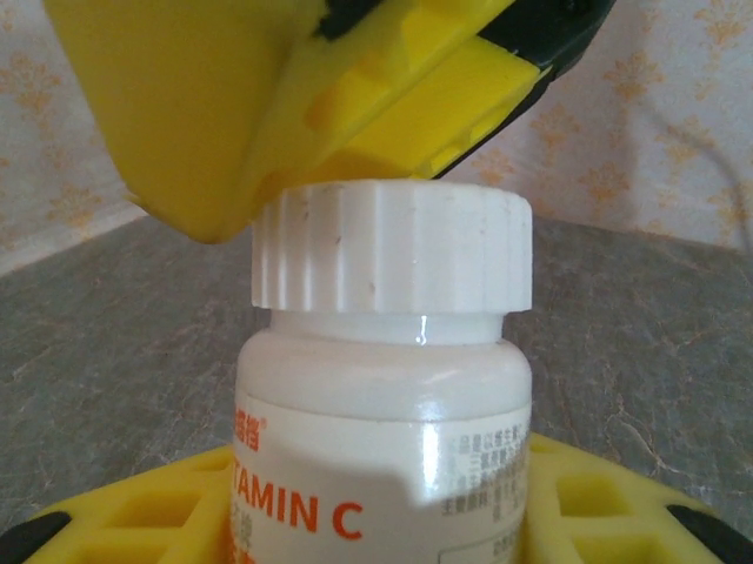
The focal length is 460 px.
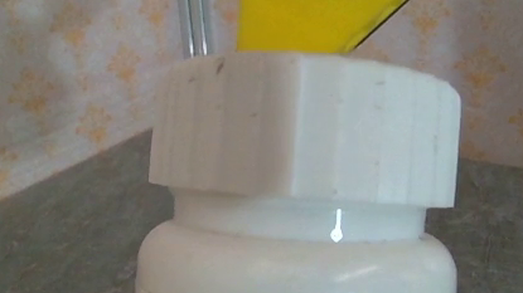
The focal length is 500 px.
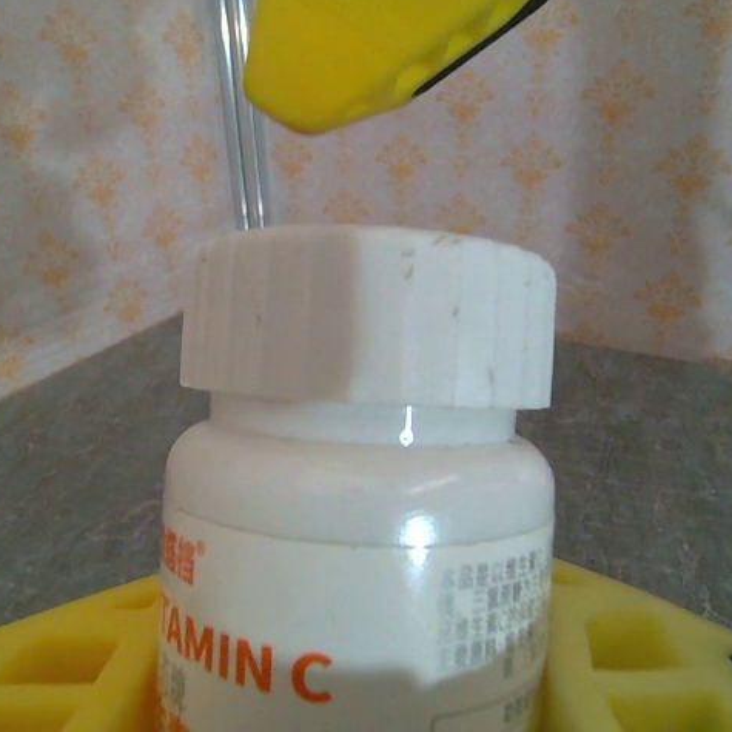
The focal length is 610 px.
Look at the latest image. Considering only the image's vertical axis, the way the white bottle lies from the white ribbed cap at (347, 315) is down.
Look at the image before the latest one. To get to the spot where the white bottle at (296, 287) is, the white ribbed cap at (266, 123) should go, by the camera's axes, 3 mm right, 17 mm down and 1 mm back.
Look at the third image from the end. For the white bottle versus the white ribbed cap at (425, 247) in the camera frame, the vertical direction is down.
